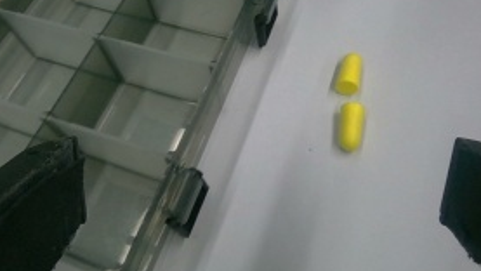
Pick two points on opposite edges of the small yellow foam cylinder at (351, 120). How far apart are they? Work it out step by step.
Actual size ≈ 2.4 cm
Edge pixels: (351, 103), (351, 150)
Size in the image = 150 − 103 = 47 px
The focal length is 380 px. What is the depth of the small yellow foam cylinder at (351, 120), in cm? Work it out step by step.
Depth = focal length × actual size / size in the image = 380 × 2.4 / 47 = 19.4 cm
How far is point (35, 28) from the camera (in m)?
0.204
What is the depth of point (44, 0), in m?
0.234
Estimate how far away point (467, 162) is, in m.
0.082
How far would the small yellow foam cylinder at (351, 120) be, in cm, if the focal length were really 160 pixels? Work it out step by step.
Depth = focal length × actual size / size in the image = 160 × 2.4 / 47 = 8.2 cm
